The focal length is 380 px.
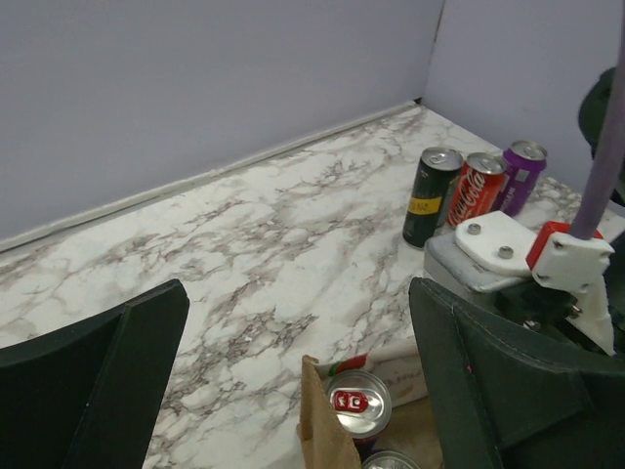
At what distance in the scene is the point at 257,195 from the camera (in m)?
0.653

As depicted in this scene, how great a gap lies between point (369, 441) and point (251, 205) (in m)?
0.435

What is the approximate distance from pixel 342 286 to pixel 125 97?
409 millimetres

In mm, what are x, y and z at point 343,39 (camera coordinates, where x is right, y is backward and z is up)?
(50, -707, 372)

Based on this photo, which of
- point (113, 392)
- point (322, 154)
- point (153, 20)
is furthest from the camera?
point (322, 154)

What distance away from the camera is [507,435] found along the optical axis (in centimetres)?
7.6

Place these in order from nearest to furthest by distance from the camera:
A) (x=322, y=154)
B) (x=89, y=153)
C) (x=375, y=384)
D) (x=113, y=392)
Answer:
(x=113, y=392)
(x=375, y=384)
(x=89, y=153)
(x=322, y=154)

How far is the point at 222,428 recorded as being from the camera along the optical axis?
39.2cm

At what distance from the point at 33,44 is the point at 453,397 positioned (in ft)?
1.882

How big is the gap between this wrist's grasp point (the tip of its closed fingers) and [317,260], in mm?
408

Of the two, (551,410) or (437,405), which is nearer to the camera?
(551,410)

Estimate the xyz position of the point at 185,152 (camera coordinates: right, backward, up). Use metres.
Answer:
(-0.224, -0.653, 0.148)

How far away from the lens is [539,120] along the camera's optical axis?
0.743 meters

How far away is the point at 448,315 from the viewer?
10.8 centimetres

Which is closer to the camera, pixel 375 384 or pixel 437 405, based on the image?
pixel 437 405

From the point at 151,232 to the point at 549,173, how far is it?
750 millimetres

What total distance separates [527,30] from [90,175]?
0.799m

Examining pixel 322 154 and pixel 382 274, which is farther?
pixel 322 154

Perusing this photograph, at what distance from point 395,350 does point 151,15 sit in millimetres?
514

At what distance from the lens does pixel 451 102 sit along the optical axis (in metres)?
0.895

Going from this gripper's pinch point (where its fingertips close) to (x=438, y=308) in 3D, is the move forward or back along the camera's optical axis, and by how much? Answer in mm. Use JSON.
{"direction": "back", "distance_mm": 33}

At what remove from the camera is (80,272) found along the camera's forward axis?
0.524 m

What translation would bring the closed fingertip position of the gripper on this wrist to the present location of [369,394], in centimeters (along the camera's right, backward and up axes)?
(4.8, -14.4, -10.0)

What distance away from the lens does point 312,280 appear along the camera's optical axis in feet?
1.745

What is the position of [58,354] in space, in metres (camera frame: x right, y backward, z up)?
(-0.053, -0.078, -0.024)

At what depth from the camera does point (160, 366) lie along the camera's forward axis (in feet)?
0.406

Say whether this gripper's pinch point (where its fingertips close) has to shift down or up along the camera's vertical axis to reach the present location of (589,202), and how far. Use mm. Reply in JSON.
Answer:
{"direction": "up", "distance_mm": 30}
